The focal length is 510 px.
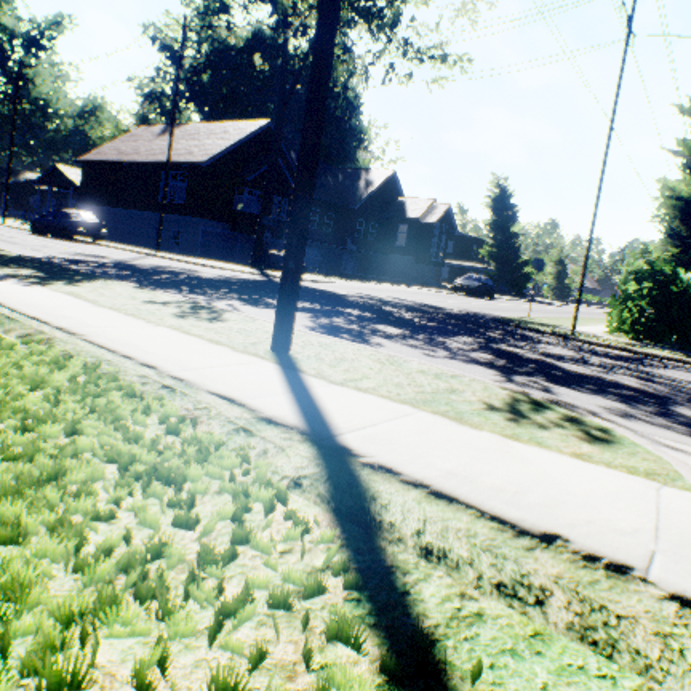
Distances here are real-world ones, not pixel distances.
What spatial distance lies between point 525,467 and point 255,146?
119 ft

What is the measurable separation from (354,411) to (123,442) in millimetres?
1583

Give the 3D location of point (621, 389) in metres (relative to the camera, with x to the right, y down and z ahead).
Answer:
(3.78, 0.58, 6.97)

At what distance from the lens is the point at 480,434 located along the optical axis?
3.70 meters

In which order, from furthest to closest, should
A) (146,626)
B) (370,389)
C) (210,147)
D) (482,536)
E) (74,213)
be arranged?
(210,147)
(74,213)
(370,389)
(482,536)
(146,626)

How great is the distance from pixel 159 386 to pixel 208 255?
3253 centimetres

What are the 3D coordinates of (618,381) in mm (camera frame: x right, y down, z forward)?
(4104, 516, 7641)

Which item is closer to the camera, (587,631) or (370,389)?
(587,631)

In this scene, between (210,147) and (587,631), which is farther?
(210,147)

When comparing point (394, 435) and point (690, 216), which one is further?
point (690, 216)

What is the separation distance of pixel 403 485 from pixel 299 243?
10.8 feet

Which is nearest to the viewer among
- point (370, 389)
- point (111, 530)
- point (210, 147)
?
point (111, 530)

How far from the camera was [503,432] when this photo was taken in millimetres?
3816

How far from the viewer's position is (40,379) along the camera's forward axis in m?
3.59

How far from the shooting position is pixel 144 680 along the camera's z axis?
1410mm

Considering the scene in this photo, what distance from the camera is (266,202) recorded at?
2604 centimetres

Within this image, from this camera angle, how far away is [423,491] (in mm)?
2609

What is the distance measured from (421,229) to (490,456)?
146 ft

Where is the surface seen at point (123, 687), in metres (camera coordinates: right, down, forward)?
(-0.57, 0.88, 1.43)

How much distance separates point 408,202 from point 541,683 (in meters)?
49.1

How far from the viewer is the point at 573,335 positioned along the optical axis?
1420 cm

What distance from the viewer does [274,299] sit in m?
12.2

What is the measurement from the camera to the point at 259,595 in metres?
1.84
